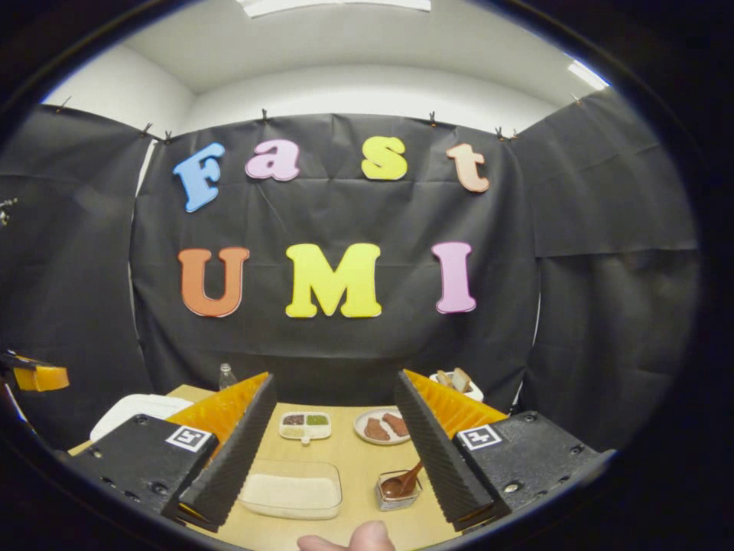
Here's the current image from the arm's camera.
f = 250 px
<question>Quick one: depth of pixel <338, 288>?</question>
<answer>93.7 cm</answer>
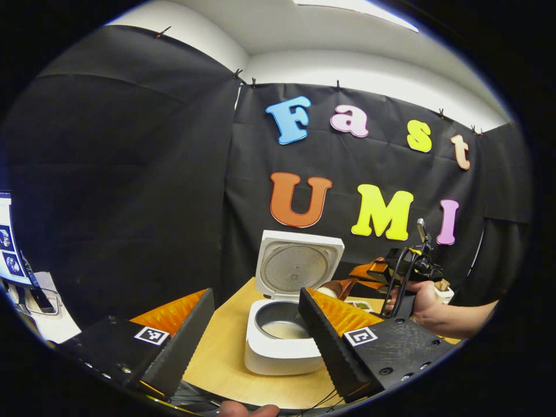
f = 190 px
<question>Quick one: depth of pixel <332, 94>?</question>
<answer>91.5 cm</answer>
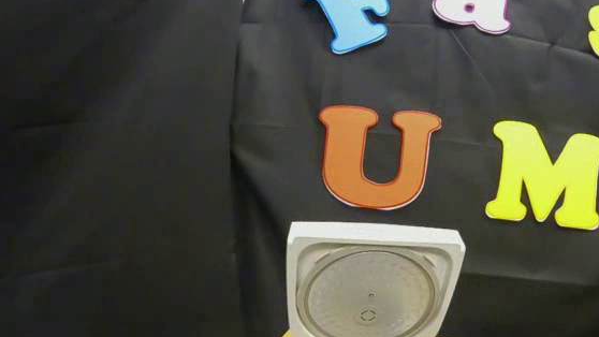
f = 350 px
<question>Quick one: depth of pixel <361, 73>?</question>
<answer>92.7 cm</answer>
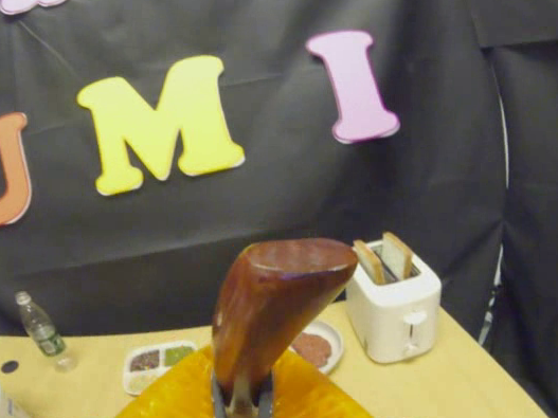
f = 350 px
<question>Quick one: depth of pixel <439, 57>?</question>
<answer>80.4 cm</answer>
